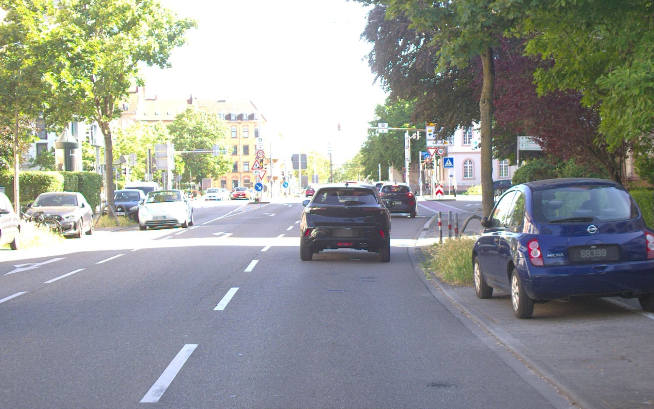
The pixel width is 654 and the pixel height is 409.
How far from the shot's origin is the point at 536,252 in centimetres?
1265

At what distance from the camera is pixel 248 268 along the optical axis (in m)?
20.4

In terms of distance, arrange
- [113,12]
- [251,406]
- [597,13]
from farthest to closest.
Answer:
[113,12] > [597,13] > [251,406]

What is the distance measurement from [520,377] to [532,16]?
30.0 ft

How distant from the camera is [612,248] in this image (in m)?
12.5

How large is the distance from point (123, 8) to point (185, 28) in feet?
9.26

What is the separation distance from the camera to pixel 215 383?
29.4ft

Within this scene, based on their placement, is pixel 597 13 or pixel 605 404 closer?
pixel 605 404

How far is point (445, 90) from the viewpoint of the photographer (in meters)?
51.2

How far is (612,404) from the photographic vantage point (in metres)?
8.18

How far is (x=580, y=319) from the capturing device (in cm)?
1298

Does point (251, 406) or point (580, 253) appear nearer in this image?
point (251, 406)

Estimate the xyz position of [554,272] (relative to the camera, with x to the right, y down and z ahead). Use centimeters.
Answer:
(246, 77, 1251)

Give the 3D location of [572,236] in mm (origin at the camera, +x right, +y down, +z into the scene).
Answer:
(2666, 388, 12568)

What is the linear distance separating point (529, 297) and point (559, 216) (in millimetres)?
1250

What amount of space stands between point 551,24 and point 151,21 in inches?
1125

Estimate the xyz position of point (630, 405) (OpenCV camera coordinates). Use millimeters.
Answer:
(2131, 1419, 8144)

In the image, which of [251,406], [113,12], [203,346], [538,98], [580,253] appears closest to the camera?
[251,406]

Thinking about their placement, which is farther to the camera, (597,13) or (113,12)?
(113,12)

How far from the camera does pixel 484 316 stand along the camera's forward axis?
13.6 meters

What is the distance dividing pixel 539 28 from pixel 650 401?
44.4 feet

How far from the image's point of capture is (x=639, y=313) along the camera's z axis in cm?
1326

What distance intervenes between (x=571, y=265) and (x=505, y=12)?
5646 millimetres
